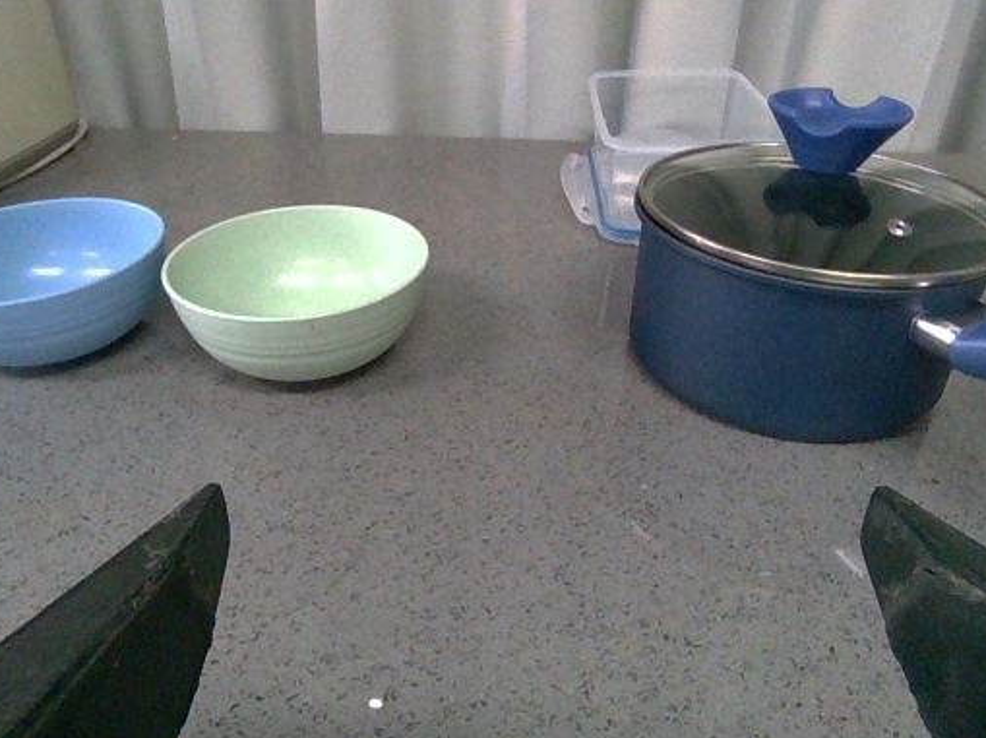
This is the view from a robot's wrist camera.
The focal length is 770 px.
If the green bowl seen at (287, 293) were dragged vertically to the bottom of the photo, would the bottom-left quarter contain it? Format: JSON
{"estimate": "yes"}
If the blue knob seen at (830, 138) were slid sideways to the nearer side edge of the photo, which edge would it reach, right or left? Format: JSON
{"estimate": "right"}
